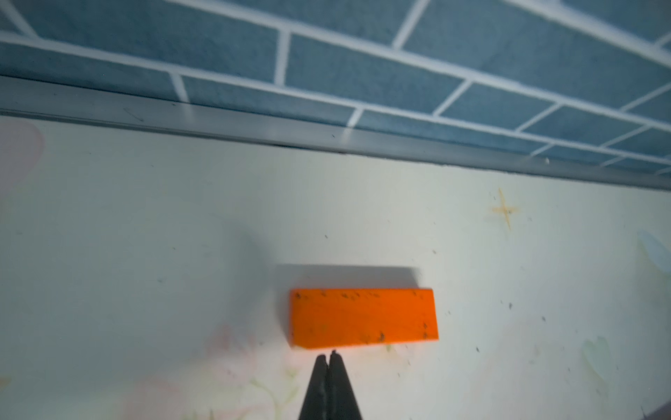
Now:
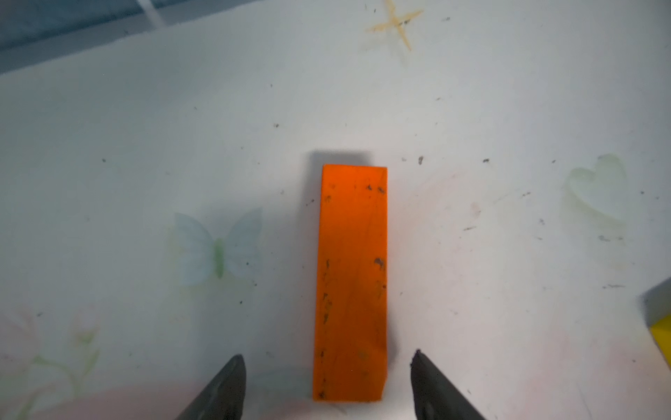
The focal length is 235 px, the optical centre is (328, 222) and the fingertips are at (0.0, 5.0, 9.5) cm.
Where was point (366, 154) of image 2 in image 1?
[481, 291]
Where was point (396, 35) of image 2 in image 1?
[503, 218]
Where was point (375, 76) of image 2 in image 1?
[490, 240]
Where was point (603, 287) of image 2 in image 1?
out of view
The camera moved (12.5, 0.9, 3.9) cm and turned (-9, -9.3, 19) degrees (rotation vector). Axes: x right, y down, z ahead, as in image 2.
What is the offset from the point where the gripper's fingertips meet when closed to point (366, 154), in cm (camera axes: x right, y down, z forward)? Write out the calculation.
In image 1: (481, 291)
Lens distortion: small
Corrected for the turn = (481, 291) rotated by (9, 9.3, -19) degrees = (549, 194)
Disparity in x = 549 − 366 = 183 px
Pixels from centre = 549 − 328 = 221 px
Depth = (focal length × move right − pixels from centre × move ahead) / disparity = (235 × 12.5 − 221 × 3.9) / 183 = (2937.5 − 861.9) / 183 = 2075.6 / 183 = 11.3 cm
Right of the camera ≈ 1.8 cm
Down from the camera ≈ -3.1 cm
Offset = (right, down, depth) − fingertips = (1.8, -3.1, 11.3) − (0.0, 5.0, 9.5) = (1.8, -8.1, 1.8) cm
Would closing now pinch that exact spot? no
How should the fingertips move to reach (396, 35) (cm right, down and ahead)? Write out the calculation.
In image 1: (503, 218)
Lens distortion: small
Corrected for the turn = (503, 218) rotated by (9, 9.3, -19) degrees = (559, 102)
Disparity in x = 559 − 396 = 163 px
Pixels from centre = 559 − 328 = 231 px
Depth = (focal length × move right − pixels from centre × move ahead) / disparity = (235 × 12.5 − 231 × 3.9) / 163 = (2937.5 − 900.9) / 163 = 2036.6 / 163 = 12.5 cm
Right of the camera ≈ 3.6 cm
Down from the camera ≈ -9.3 cm
Offset = (right, down, depth) − fingertips = (3.6, -9.3, 12.5) − (0.0, 5.0, 9.5) = (3.6, -14.3, 3.0) cm
Would closing now pinch that exact spot? no
